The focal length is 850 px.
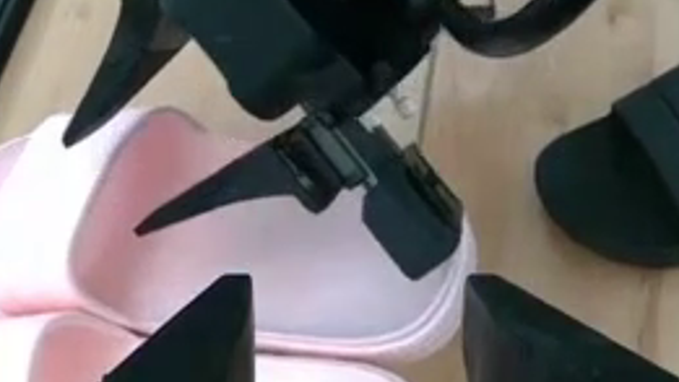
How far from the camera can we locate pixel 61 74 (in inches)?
25.24

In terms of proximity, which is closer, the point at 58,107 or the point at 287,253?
the point at 287,253

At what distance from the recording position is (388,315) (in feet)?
1.008

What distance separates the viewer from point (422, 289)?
30.9cm

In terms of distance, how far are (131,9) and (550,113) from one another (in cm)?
31.4

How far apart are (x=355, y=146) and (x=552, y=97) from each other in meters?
0.287

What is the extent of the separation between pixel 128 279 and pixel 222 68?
0.138 metres

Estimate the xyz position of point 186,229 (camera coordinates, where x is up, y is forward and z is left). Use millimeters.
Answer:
(-16, 349, 65)

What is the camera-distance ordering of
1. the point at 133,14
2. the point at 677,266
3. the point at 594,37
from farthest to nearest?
1. the point at 594,37
2. the point at 677,266
3. the point at 133,14

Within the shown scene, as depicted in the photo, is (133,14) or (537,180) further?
(537,180)

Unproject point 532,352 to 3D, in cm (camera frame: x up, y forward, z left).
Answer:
(-1.6, 8.5, -1.9)

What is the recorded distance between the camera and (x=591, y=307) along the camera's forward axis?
1.518ft

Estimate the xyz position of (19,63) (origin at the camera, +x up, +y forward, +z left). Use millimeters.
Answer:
(103, 658, 259)

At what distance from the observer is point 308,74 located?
0.217m

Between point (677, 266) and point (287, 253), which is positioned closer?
point (287, 253)

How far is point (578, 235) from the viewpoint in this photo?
1.527 feet

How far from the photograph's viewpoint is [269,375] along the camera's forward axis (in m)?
0.304

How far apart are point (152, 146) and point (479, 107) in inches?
10.18

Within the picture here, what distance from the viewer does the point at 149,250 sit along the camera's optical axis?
1.111ft

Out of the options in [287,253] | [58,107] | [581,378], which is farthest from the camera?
[58,107]

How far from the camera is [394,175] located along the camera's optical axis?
10.58 inches

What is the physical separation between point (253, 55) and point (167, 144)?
136 mm

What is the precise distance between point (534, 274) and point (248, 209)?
0.195 m
